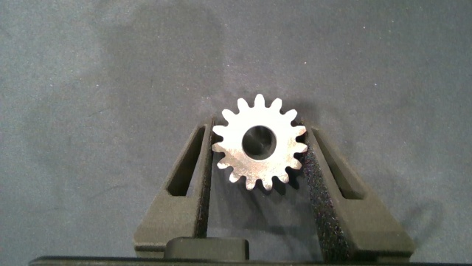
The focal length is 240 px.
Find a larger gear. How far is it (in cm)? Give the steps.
Position in the image: (256, 166)
Edges: (258, 178), (261, 95)
Span in the image = √((261 − 258)² + (178 − 95)²) = 83 px
Actual span ≈ 3.8 cm
Depth = focal length × actual span ÷ span in the image = 240 × 3.8 ÷ 83 = 11.0 cm
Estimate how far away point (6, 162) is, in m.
0.136
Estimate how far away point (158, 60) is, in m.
0.132
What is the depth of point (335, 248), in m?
0.075
